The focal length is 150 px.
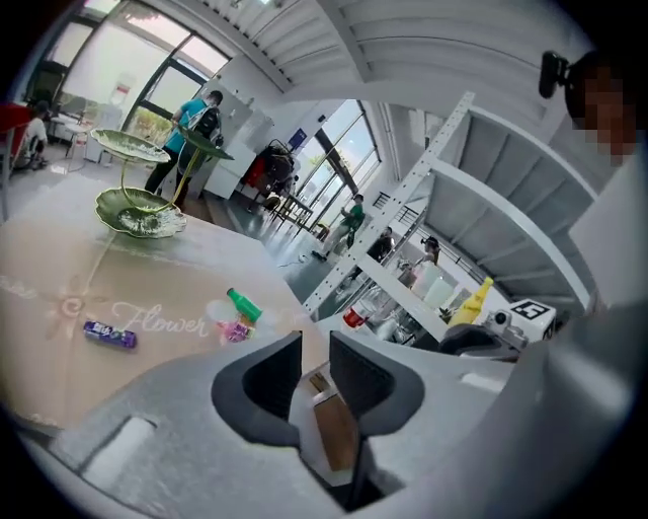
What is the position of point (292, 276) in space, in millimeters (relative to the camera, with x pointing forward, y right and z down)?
(1791, -338, 226)

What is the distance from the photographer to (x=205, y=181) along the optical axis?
2.116 meters

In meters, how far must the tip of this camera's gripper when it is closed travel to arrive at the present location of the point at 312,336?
0.325

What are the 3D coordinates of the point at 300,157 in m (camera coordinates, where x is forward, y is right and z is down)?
(3.739, -0.555, -2.731)

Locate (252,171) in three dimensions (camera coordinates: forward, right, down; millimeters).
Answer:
(2650, -1340, -1690)

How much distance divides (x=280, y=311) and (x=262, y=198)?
140.15 inches

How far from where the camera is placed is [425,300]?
0.462 m

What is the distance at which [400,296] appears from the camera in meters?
0.422

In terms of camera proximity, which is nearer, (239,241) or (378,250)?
(239,241)

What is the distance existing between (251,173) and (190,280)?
3.130 meters

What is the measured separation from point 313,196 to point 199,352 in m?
5.257

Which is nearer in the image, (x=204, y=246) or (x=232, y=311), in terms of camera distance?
(x=232, y=311)

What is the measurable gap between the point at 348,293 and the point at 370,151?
5665mm

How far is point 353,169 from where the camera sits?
5309 millimetres

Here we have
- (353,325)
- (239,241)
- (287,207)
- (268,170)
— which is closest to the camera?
(239,241)

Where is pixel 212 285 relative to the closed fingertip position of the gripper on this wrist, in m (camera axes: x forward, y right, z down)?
(0.192, -0.254, 0.011)

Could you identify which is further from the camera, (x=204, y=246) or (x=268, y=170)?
(x=268, y=170)

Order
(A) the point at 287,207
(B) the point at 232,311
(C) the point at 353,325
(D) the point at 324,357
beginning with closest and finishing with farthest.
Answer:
(B) the point at 232,311 → (D) the point at 324,357 → (C) the point at 353,325 → (A) the point at 287,207

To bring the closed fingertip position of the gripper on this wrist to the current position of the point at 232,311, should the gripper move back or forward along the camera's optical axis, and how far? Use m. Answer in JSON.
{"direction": "forward", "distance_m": 0.176}

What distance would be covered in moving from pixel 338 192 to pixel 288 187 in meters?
2.625

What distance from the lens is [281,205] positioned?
3.637m

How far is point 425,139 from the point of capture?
354.1 cm

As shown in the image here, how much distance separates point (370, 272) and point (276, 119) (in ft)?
11.963

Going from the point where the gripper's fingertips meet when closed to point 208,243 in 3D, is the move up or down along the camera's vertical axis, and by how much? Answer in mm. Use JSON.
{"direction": "up", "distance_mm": 95}

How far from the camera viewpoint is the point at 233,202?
272.9cm

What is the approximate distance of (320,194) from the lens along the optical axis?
16.589 ft

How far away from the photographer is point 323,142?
382.8 centimetres
